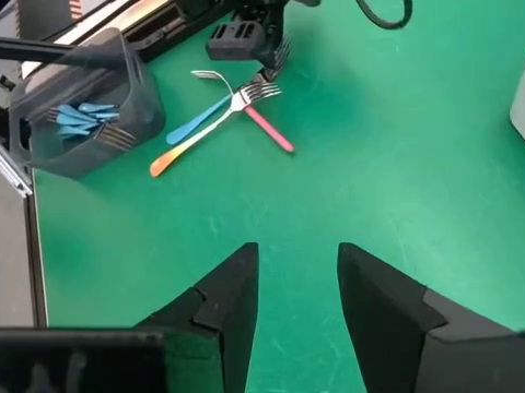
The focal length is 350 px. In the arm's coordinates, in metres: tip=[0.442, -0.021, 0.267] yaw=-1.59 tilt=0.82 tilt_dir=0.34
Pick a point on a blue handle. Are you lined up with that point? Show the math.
Blue handle: pixel (176, 135)
Going straight down, the gripper lands at: (374, 319)
Error right in the picture ≈ -0.231 m
Error up in the picture ≈ 0.241 m
Picture right, in the arm's axes = (cos(yaw), sin(yaw)) = (cos(-1.59), sin(-1.59)) = (-0.019, -1.000)
Picture up, in the arm's axes = (-sin(yaw), cos(yaw)) = (1.000, -0.019)
Move = error right · picture right + error up · picture up = -0.231 · (-0.019, -1.000) + 0.241 · (1.000, -0.019) = (0.245, 0.226) m
New position = tip + move = (0.442, -0.021) + (0.245, 0.226) = (0.687, 0.205) m
Length of the move = √(0.245² + 0.226²) = 0.333 m
Lined up (within 0.02 m)? 0.333 ≥ 0.02, so no
